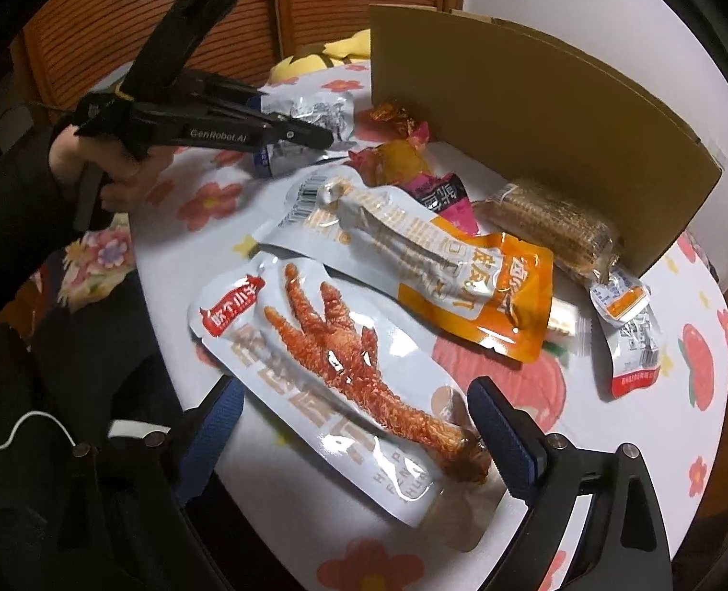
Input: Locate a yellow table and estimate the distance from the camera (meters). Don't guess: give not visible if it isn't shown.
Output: not visible
Input: Find the chicken-foot pouch and give the pixel. Don't guess: give not visible if it isn't shown.
Output: <334, 376>
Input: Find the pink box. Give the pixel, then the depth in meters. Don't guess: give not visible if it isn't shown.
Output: not visible
